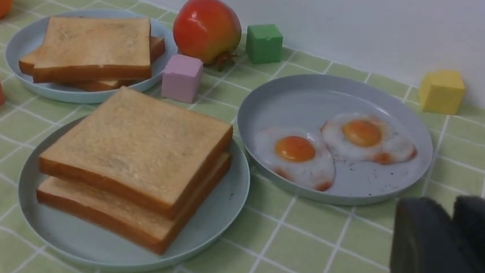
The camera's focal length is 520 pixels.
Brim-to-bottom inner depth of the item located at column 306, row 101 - 1.5 centimeters
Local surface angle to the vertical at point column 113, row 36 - 89°
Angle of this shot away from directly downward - 51°
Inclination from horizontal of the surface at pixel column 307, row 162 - 6°
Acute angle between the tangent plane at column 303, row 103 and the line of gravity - 87°
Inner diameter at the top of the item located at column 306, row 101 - 17.3 centimeters
